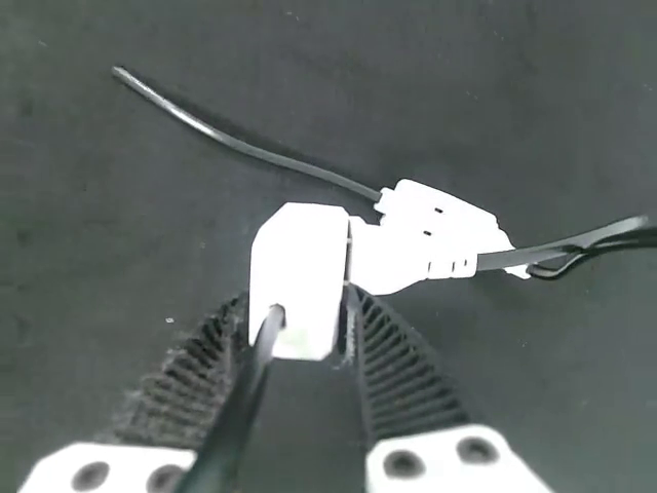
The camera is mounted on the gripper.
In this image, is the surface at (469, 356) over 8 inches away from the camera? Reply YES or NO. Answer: YES
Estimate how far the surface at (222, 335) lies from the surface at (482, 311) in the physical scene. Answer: 7.1 inches
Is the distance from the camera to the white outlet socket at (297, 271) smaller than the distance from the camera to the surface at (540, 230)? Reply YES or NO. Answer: YES
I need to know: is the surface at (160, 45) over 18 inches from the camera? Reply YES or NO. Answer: NO
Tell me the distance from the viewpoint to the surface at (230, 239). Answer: 8.4 inches
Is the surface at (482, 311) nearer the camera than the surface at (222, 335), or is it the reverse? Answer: the surface at (222, 335)
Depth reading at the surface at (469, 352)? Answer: 9.8 inches
